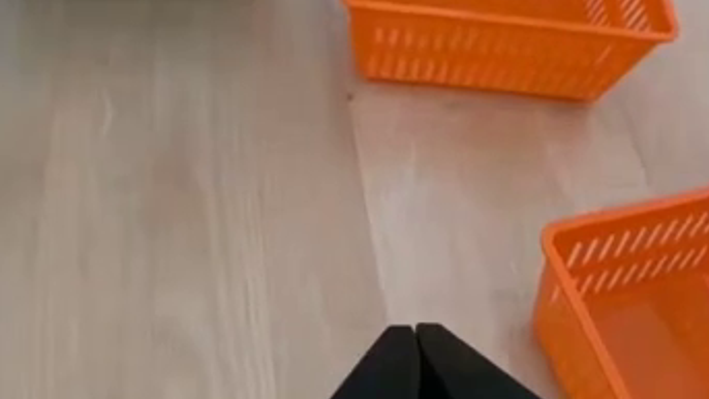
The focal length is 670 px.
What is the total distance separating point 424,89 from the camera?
339 millimetres

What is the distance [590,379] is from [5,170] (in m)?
0.250

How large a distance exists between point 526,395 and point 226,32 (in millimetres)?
303

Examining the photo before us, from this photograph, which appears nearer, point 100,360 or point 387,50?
point 100,360

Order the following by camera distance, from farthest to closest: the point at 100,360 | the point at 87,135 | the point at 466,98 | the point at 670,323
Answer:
the point at 466,98 > the point at 87,135 > the point at 670,323 > the point at 100,360

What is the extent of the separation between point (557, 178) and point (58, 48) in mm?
248

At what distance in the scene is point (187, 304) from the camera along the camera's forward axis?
263 millimetres

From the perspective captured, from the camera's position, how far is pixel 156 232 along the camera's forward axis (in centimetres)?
27.9

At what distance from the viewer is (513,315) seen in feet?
0.903

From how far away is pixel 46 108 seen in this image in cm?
30.9

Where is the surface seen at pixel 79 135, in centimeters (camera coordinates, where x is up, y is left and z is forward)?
(2.9, 12.4, 30.3)

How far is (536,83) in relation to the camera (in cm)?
33.1

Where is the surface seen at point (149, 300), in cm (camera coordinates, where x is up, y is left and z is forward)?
(-4.0, 8.1, 26.3)

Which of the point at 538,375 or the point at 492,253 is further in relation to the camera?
the point at 492,253

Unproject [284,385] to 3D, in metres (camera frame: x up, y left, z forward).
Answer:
(-0.070, 0.027, 0.249)

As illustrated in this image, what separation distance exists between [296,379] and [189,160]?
0.367 feet

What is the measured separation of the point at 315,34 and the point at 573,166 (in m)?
0.146

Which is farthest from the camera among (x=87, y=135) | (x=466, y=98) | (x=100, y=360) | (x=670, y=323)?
(x=466, y=98)

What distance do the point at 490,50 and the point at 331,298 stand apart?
0.135m

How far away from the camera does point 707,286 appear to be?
28.8cm

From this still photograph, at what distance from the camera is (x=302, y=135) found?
0.316 meters

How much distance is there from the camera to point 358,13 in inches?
11.59

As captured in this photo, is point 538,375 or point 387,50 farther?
point 387,50
